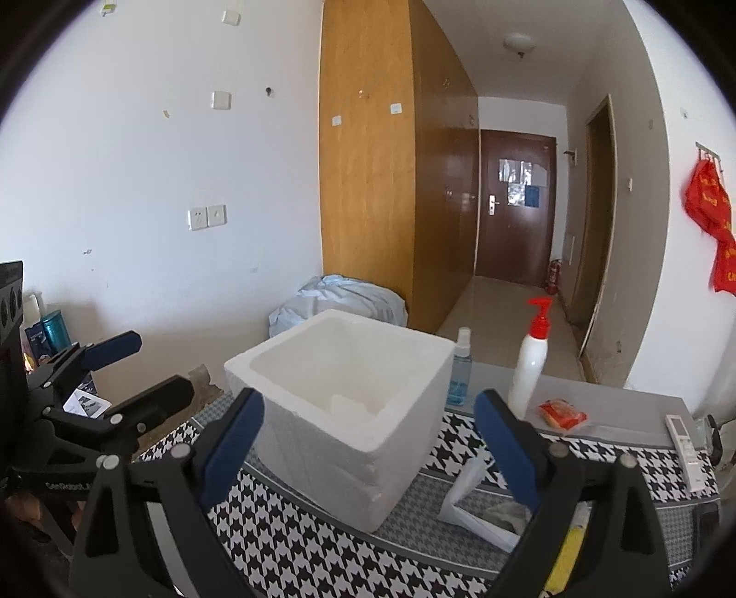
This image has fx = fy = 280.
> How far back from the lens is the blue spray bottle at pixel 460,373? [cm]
It's 41 centimeters away.
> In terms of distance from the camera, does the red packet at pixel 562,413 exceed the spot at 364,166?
No.
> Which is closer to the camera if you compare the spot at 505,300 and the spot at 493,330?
Pretty sure it's the spot at 493,330.
